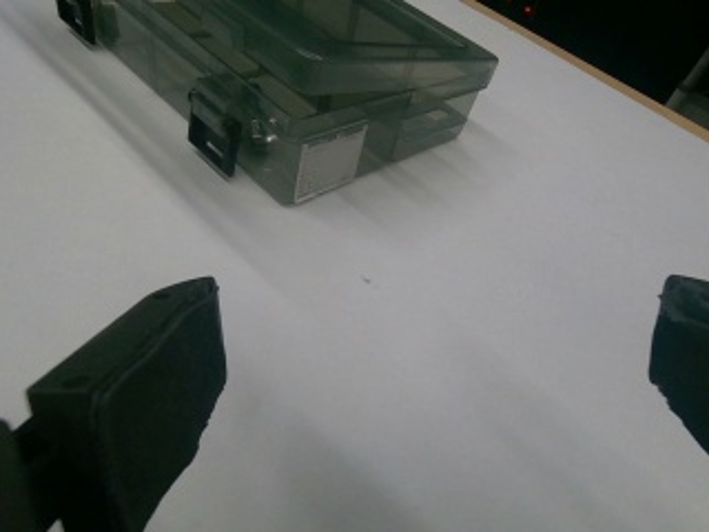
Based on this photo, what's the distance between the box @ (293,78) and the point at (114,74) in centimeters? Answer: Estimated: 12.8cm.
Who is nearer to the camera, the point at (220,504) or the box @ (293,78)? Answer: The point at (220,504).
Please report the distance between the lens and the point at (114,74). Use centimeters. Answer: That's 24.0cm.
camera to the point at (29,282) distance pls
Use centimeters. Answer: Roughly 15.3cm.
